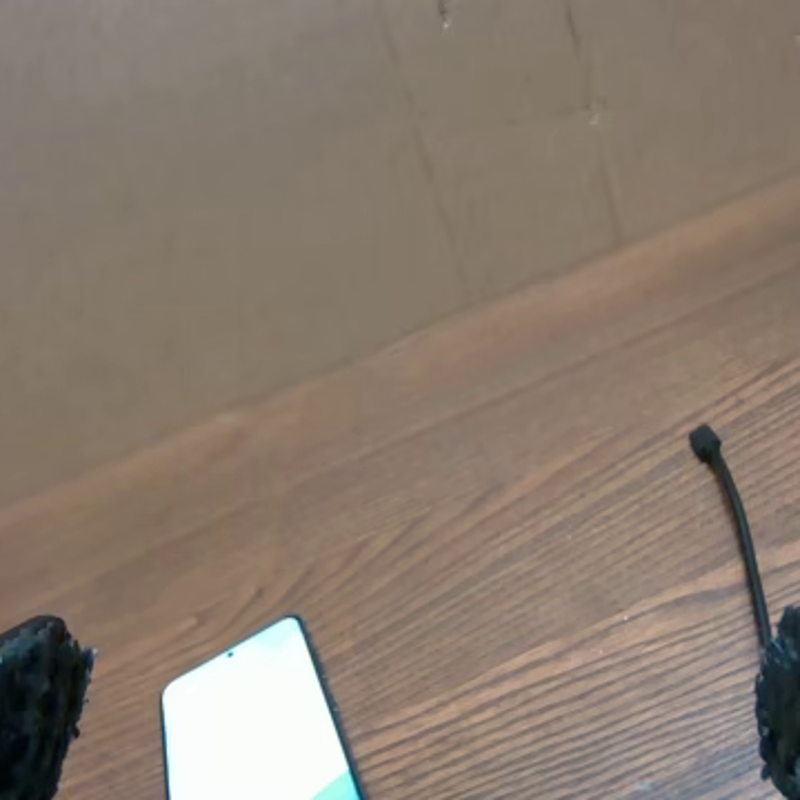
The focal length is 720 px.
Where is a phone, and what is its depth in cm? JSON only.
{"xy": [254, 741], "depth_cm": 30.0}
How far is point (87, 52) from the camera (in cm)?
50.3
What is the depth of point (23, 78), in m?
0.500
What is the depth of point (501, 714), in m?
0.284
